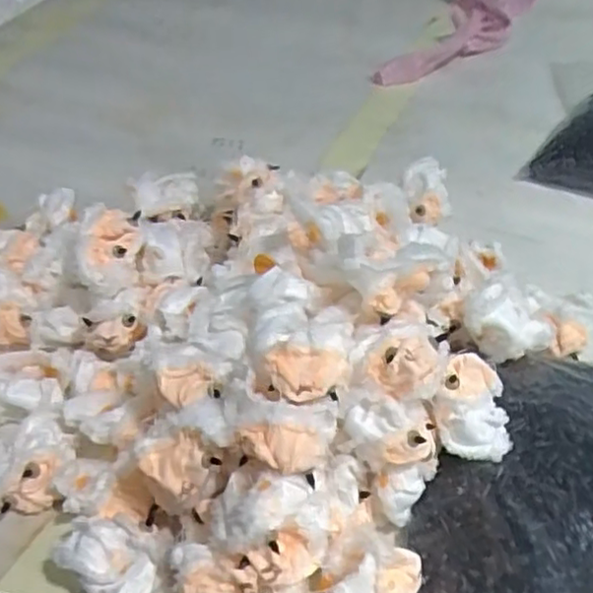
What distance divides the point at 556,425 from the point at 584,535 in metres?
0.063

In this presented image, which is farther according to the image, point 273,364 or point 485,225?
point 485,225

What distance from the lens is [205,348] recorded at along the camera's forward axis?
14.48 inches

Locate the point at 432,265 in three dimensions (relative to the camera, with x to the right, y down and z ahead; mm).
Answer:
(75, -17, 367)

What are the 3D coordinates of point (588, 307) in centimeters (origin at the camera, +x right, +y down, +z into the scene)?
(20.4, 0.8, 46.3)

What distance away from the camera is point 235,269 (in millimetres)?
433

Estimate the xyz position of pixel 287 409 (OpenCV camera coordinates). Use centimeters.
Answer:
(-0.5, 5.6, 33.2)

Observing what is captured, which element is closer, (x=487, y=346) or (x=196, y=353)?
(x=196, y=353)

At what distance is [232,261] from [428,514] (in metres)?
0.198

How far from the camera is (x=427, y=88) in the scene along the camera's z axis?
710 mm

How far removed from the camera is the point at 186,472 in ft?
1.127

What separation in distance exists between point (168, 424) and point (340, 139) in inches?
16.01

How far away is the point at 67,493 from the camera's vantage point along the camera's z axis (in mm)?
383

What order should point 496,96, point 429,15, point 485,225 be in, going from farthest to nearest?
point 429,15
point 496,96
point 485,225

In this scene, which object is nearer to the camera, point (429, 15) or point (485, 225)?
point (485, 225)

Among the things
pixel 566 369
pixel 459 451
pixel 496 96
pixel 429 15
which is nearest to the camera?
pixel 459 451

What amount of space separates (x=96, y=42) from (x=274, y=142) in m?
0.334

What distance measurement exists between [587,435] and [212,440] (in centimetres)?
20.5

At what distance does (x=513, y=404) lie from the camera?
388 millimetres

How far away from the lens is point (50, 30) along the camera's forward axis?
33.92 inches

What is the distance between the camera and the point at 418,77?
0.750 metres

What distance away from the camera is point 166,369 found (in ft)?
1.200

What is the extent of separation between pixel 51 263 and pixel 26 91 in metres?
0.343
